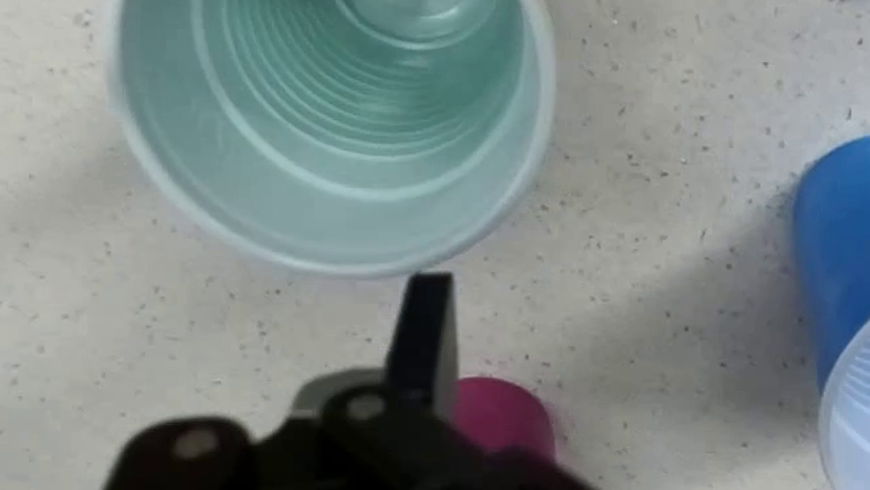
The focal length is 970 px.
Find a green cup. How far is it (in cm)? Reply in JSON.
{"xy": [334, 41], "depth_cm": 28.4}
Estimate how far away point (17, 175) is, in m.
0.348
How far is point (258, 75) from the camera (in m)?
0.244
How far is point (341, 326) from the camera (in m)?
0.371
